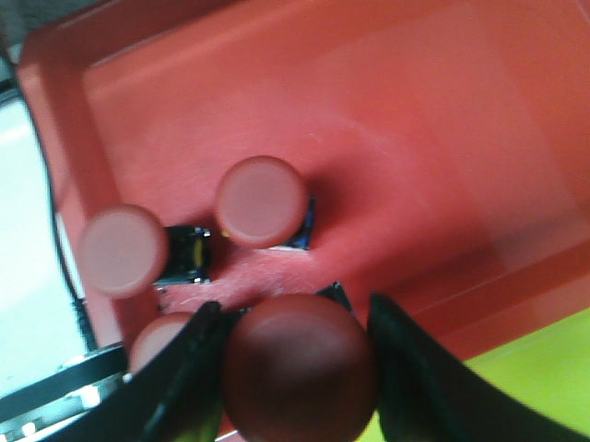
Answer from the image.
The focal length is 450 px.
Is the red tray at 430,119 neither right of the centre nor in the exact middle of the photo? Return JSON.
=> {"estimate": "no"}
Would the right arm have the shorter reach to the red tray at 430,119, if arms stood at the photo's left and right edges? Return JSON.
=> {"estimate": "yes"}
